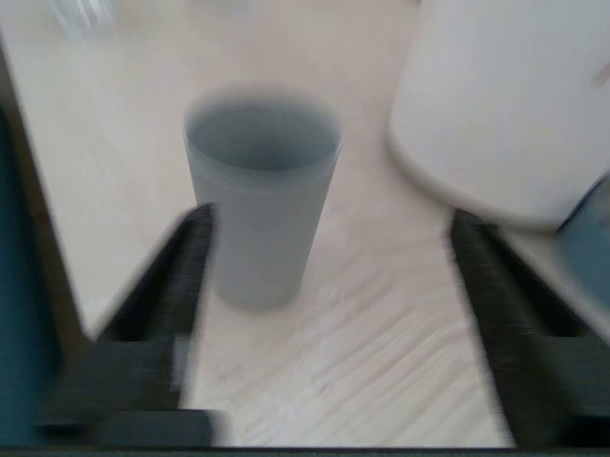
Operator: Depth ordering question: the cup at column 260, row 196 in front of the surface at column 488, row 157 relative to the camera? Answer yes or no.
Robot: yes
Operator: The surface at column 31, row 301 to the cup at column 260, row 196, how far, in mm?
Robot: 563 mm
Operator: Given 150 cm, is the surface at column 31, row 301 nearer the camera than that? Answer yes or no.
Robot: yes
